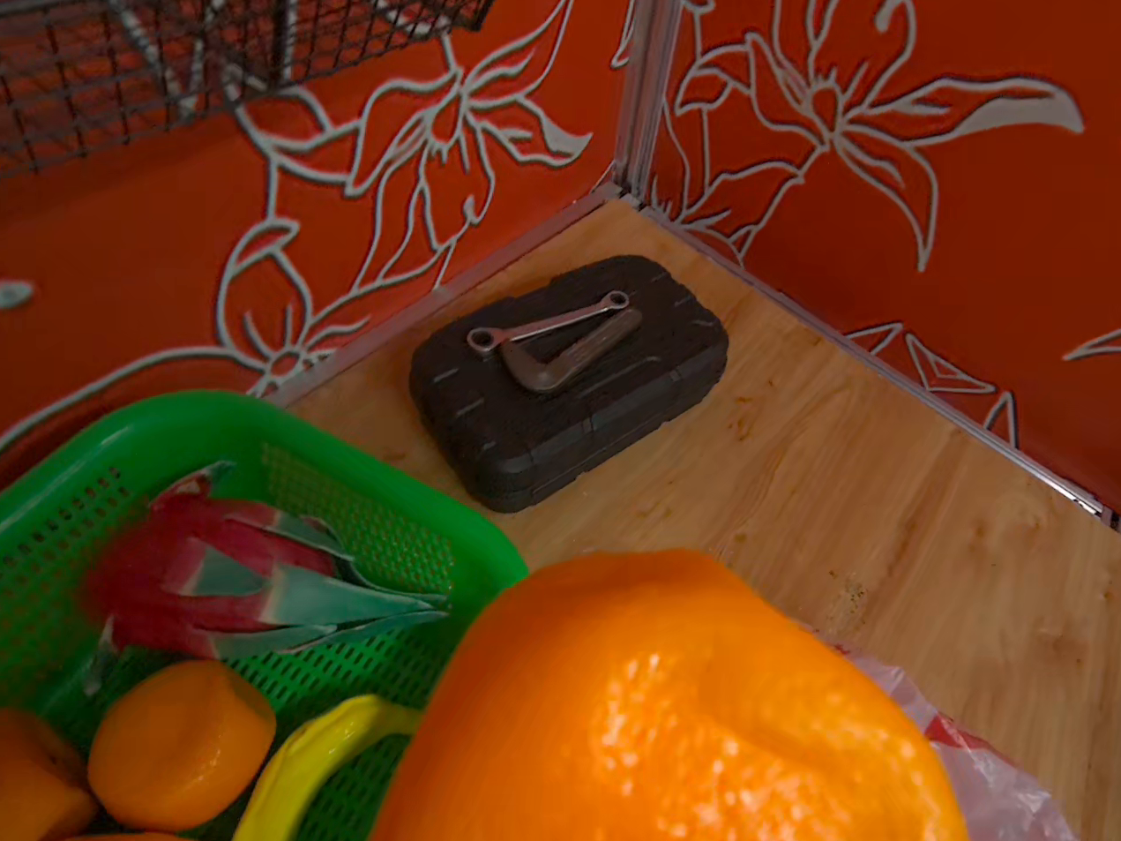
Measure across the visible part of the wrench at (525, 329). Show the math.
Physical span: about 13.6 cm
Opposite edges: (470, 345), (629, 302)
Span in the image = sqrt((629 - 470)^2 + (345 - 302)^2) = 165 px
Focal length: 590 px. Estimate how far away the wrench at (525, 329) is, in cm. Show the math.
Depth = focal length * physical span / span in the image = 590 * 13.6 / 165 = 48.6 cm
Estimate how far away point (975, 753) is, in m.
0.298
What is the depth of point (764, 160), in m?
0.652
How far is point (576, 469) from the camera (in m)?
0.449
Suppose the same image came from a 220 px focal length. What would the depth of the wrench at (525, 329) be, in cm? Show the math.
Depth = focal length * physical span / span in the image = 220 * 13.6 / 165 = 18.1 cm
